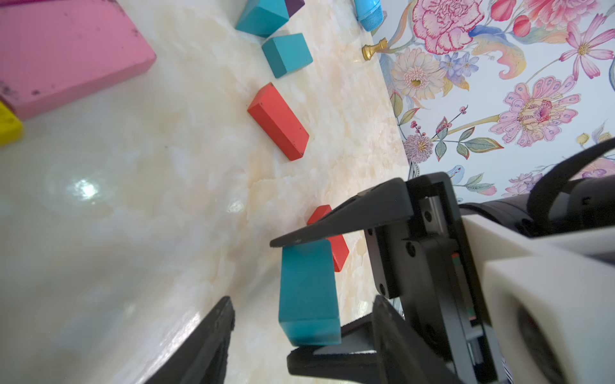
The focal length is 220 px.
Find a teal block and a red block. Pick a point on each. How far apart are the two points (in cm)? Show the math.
Teal block: pixel (308, 316), depth ≈ 9.7 cm
Red block: pixel (270, 111), depth ≈ 17.5 cm
Difference across the image ≈ 11.6 cm
Depth difference = 17.5 - 9.7 = 7.8 cm
Straight-line distance = √(difference across the image² + depth difference²) = √(11.6² + 7.8²) = 14.0 cm
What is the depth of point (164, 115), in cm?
12.5
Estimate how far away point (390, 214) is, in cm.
10.5
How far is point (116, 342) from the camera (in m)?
0.095
